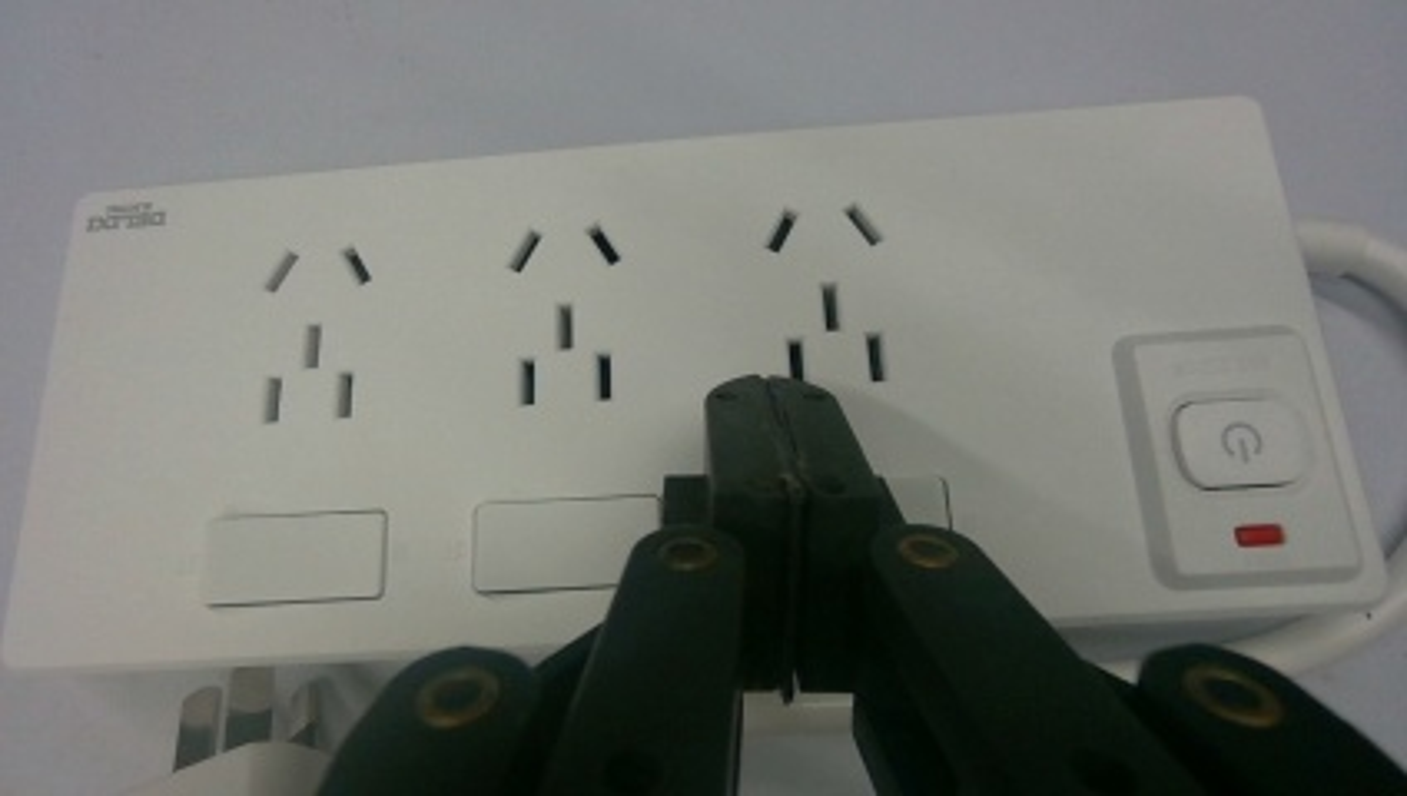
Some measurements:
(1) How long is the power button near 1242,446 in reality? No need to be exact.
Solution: around 0.02 m
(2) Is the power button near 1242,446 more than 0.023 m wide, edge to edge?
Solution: no
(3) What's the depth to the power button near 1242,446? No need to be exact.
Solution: around 0.11 m
